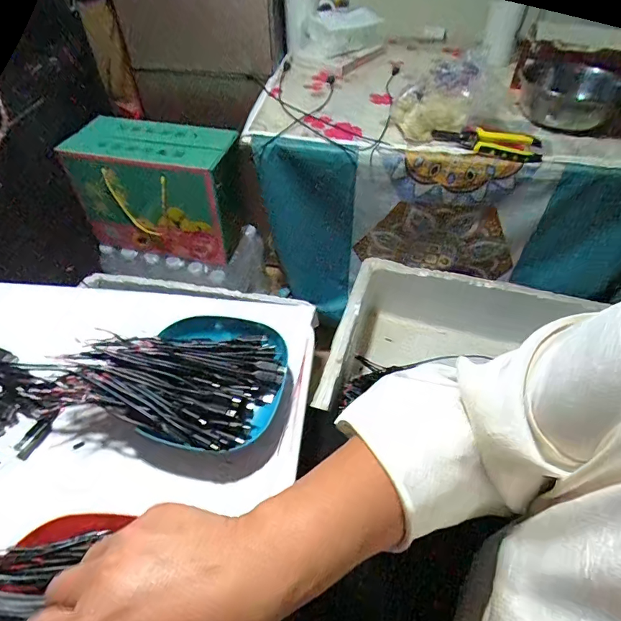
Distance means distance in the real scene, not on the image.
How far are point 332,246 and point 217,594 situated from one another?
707 millimetres

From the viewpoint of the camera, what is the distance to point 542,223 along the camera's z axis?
76.6 cm

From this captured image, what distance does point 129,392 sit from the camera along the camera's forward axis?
368mm

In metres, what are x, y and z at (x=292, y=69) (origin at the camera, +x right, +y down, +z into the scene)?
(-0.035, -0.476, 0.845)

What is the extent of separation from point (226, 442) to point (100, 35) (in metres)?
0.91

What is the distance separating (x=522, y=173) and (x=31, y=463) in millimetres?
758

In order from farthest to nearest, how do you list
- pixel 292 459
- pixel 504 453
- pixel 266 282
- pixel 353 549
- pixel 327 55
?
pixel 266 282 > pixel 327 55 > pixel 292 459 > pixel 504 453 > pixel 353 549

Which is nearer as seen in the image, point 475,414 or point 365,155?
point 475,414

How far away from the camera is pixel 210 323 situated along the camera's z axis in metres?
0.44

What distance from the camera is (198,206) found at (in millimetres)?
835

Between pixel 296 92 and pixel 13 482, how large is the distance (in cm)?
78.6

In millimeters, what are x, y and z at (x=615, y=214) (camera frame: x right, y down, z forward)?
(533, -168, 749)

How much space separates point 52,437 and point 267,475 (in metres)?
0.20

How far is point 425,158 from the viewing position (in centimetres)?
68.9

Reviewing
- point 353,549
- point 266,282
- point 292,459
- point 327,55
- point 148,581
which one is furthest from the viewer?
point 266,282

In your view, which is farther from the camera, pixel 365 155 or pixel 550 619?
pixel 365 155

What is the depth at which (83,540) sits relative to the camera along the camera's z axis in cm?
30.7

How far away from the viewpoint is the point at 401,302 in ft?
3.00

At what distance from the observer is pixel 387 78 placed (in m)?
0.84

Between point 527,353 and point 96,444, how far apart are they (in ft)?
1.20

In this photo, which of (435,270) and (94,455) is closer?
(94,455)

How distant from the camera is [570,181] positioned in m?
0.69

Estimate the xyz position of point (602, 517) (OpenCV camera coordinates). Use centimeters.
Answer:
(15.6, 11.1, 22.9)
